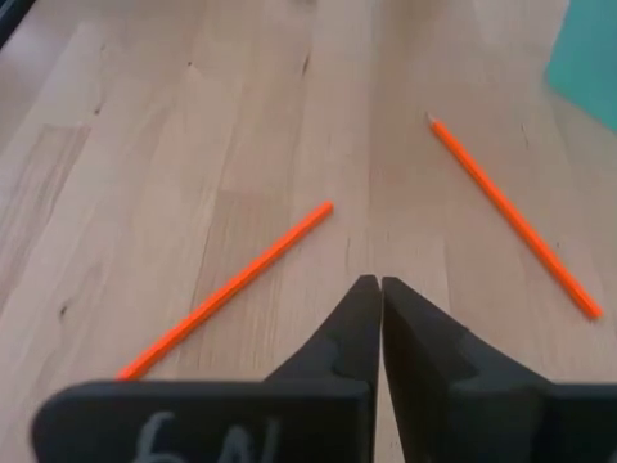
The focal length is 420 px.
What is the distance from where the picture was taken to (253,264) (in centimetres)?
23.7

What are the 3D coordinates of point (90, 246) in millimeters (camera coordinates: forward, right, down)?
(250, -124, 8)

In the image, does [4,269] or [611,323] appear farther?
[4,269]

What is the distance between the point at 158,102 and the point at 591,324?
31.6 centimetres

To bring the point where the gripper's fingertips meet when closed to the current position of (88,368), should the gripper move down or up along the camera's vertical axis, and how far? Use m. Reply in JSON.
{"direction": "down", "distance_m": 0.049}

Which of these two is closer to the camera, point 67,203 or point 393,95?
point 67,203

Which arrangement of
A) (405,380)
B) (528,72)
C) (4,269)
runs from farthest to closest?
(528,72) → (4,269) → (405,380)

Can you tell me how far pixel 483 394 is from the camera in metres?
0.050

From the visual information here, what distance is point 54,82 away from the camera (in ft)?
1.057

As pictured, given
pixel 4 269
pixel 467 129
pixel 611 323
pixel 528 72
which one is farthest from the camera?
pixel 528 72

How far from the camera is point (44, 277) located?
24.1 cm

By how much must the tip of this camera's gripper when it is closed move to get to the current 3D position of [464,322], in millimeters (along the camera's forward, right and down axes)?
(114, 66, 31)

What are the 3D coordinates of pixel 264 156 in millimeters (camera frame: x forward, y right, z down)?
(283, -29, -50)

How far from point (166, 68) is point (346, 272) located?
21.7 cm

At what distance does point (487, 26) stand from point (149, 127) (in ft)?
0.978

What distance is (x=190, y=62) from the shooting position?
33.3 centimetres

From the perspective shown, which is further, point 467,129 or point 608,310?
point 467,129

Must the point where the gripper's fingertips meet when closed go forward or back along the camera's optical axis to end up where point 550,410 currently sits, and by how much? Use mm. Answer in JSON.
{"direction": "back", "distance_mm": 73}

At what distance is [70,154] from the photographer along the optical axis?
28.6cm

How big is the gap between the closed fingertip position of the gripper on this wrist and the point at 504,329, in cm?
14.5

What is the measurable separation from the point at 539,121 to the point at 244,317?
254 mm

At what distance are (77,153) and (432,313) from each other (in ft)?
0.913

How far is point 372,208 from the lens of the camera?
26.1cm

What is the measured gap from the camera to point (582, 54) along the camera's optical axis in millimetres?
286

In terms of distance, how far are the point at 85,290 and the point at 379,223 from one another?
0.556 ft

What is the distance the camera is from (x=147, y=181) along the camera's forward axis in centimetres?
27.3

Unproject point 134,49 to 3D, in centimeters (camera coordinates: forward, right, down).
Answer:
(34.1, -13.7, -14.4)
